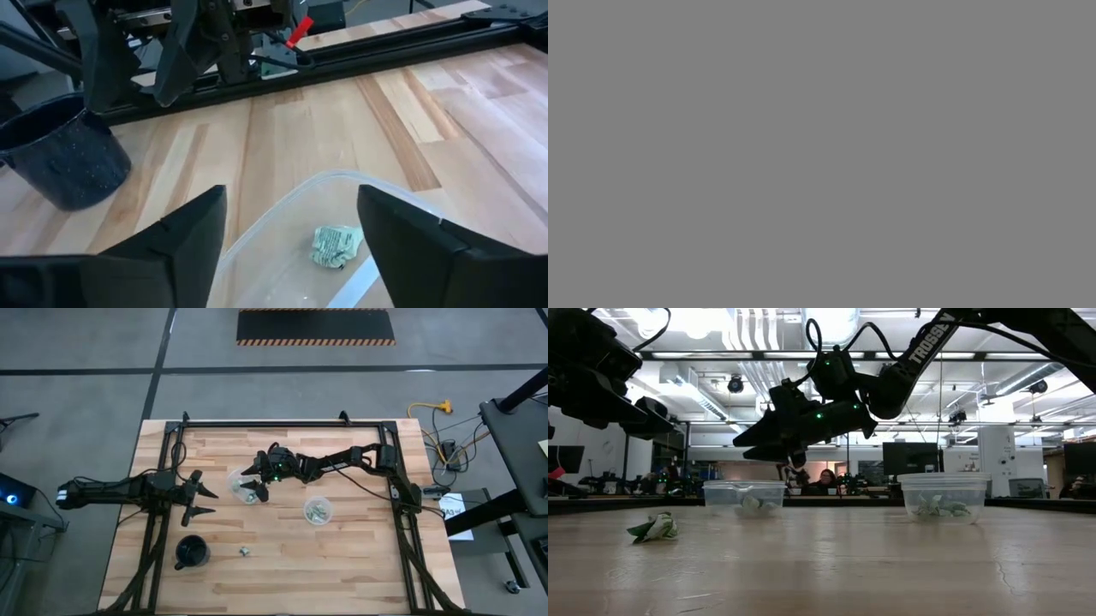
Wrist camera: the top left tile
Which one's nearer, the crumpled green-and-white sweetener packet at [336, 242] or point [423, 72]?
the crumpled green-and-white sweetener packet at [336, 242]
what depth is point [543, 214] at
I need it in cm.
18.1 centimeters
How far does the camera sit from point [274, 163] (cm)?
27.7 centimeters
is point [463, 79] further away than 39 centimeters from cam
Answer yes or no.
no
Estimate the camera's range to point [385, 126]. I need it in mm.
282 millimeters
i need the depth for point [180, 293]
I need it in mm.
63 millimeters
